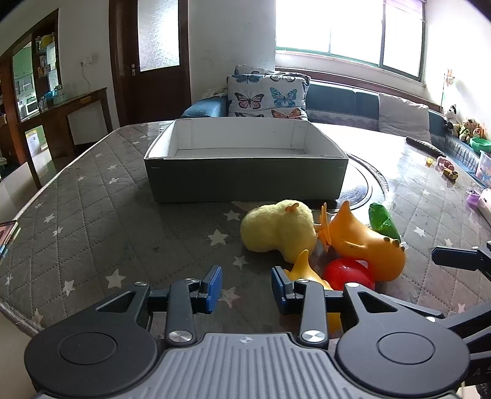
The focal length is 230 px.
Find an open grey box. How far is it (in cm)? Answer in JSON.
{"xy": [245, 181], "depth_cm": 29.4}
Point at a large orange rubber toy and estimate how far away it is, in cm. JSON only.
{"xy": [365, 242], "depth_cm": 19.4}
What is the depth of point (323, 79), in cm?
187.7
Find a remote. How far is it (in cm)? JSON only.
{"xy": [425, 146], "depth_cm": 56.2}
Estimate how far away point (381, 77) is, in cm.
199.7
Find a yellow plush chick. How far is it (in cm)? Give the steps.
Pixel: (279, 230)
Edge pixels: (245, 216), (316, 239)
Apparent size = √((316 - 245)² + (239 - 216)²) = 75 px
Actual size ≈ 7.7 cm
Depth = focal length · actual size / apparent size = 230 · 7.7 / 75 = 23.6 cm
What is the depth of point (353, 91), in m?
1.62
